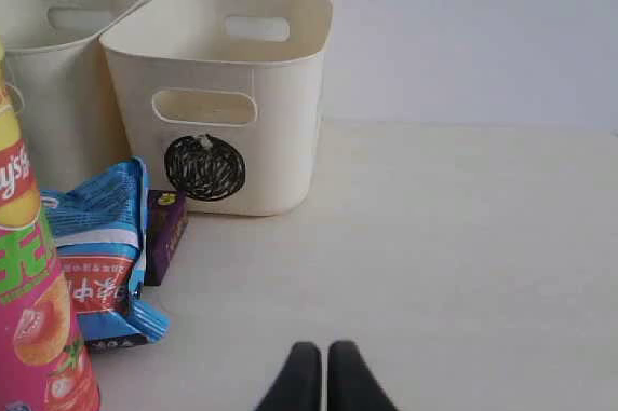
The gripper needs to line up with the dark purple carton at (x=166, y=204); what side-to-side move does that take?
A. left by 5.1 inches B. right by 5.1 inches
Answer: A.
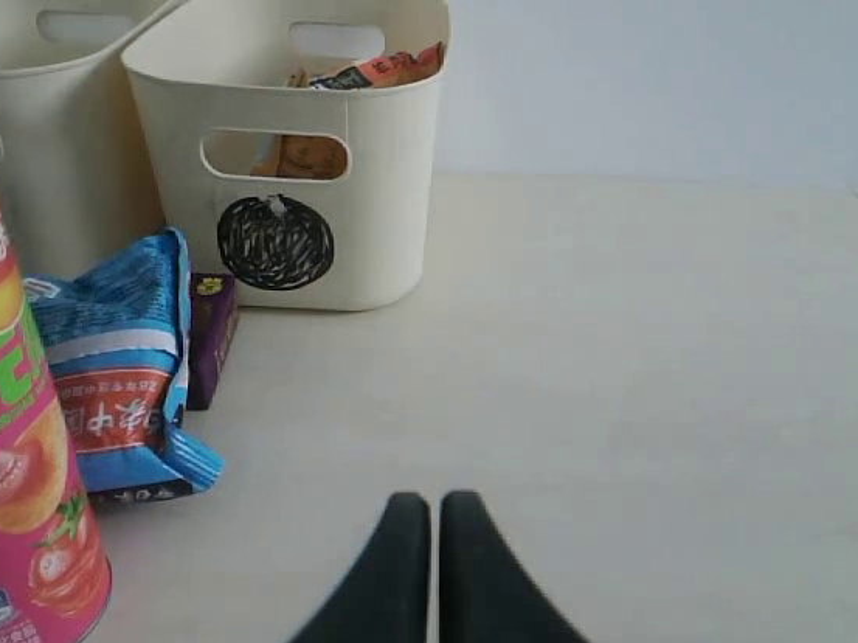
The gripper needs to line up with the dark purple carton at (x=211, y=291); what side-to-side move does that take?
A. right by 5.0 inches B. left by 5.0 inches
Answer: B.
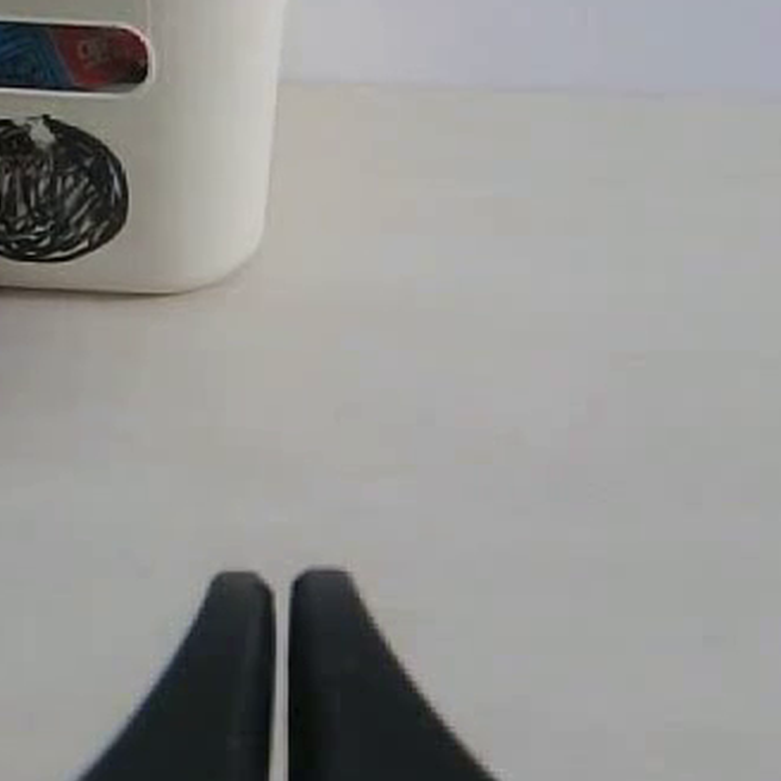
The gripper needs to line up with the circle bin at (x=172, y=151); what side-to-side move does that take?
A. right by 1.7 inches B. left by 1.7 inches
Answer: B.
